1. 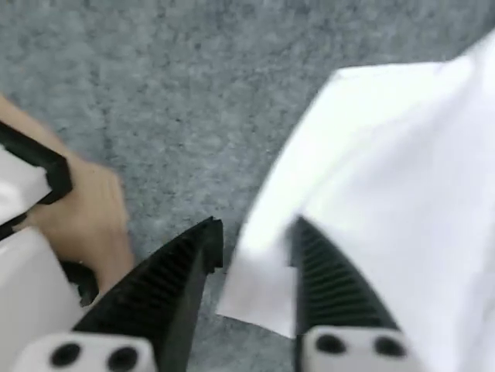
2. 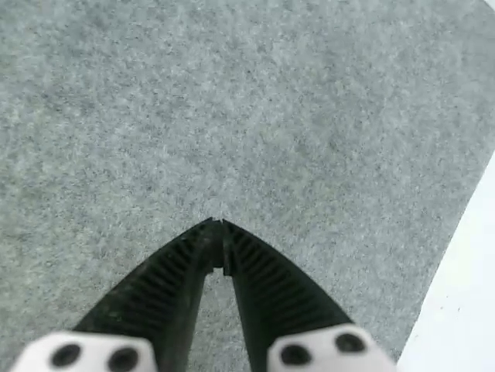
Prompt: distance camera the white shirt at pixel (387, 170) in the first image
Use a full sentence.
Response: In camera coordinates, the white shirt at pixel (387, 170) in the first image has a depth of 10.7 cm.

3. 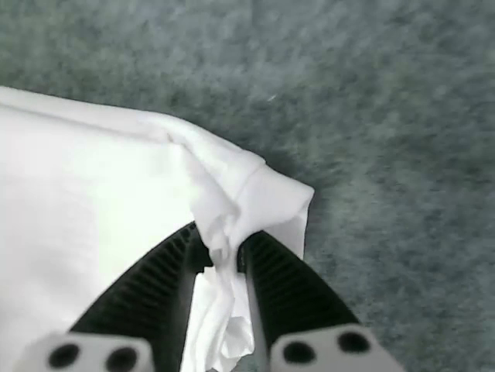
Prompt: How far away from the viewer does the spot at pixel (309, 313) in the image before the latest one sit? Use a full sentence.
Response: The distance between the lens and the spot at pixel (309, 313) in the image before the latest one is 8.8 cm.

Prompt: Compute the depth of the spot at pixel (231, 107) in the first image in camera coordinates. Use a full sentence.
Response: From the lens, the spot at pixel (231, 107) in the first image is about 10.5 cm away.

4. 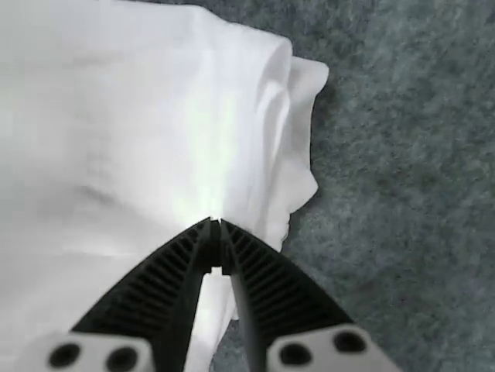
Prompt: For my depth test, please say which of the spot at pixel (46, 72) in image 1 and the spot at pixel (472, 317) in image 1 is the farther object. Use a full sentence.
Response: Of the spot at pixel (46, 72) in image 1 and the spot at pixel (472, 317) in image 1, the one with the larger depth is the spot at pixel (472, 317) in image 1.

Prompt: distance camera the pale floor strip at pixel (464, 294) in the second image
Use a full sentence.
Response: The distance between the lens and the pale floor strip at pixel (464, 294) in the second image is 32.3 cm.

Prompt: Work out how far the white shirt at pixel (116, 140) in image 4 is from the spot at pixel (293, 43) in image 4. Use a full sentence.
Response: The Euclidean distance from the white shirt at pixel (116, 140) in image 4 to the spot at pixel (293, 43) in image 4 measures 7.5 cm.

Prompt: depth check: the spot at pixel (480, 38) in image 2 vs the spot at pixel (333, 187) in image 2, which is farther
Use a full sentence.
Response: Measured from the camera, the farther of the spot at pixel (480, 38) in image 2 and the spot at pixel (333, 187) in image 2 is the spot at pixel (480, 38) in image 2.

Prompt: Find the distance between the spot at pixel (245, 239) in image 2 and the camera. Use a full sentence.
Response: Judging by eye, the spot at pixel (245, 239) in image 2 is 12.2 cm from the camera.

